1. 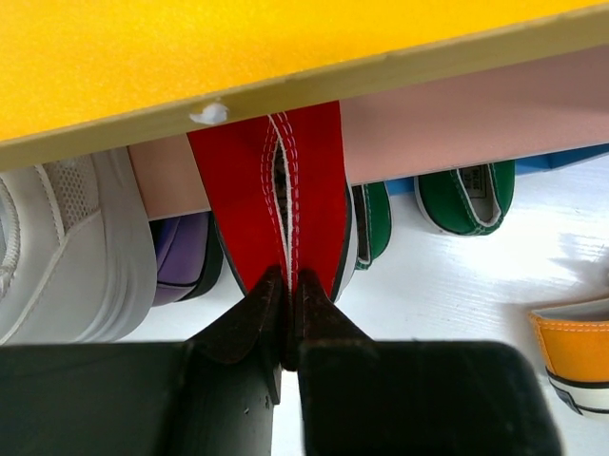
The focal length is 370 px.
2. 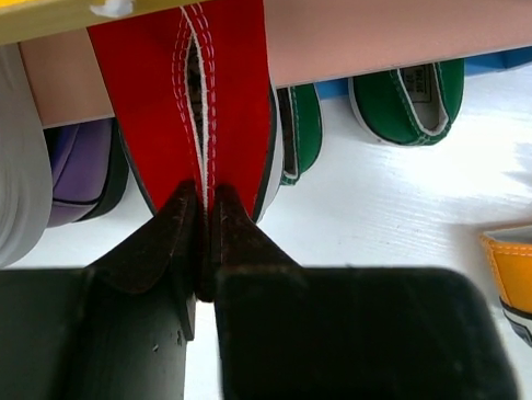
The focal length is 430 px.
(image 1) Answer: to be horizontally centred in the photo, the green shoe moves left.
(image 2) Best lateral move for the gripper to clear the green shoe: left.
